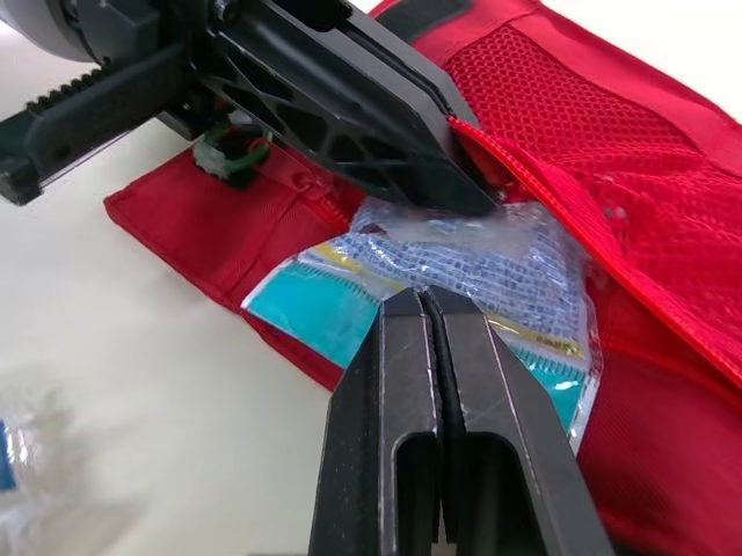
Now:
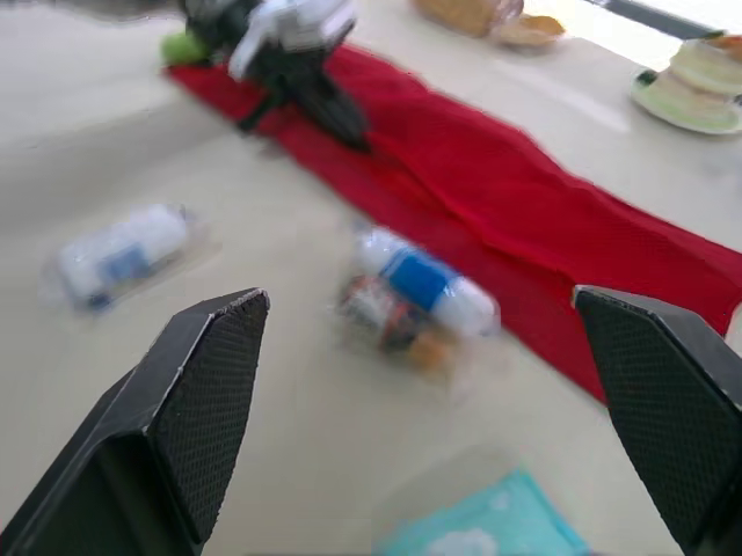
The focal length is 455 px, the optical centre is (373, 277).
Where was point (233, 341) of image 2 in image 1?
on the gripper
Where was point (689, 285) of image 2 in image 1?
out of view
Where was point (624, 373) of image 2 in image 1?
on the gripper
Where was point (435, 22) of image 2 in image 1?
out of view
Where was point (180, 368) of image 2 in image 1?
on the gripper
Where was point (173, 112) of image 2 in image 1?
hidden
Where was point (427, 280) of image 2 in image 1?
out of view
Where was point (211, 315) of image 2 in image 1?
on the gripper
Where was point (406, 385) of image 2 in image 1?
out of view
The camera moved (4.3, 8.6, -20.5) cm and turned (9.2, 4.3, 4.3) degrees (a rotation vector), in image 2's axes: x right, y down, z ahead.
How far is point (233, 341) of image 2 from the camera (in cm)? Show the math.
Same point in image 1: it moves with the camera, so can't triangulate
Depth ≈ 8.2 cm
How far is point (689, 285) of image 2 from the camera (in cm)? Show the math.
Same point in image 1: out of view, so can't triangulate
Depth ≈ 29.2 cm
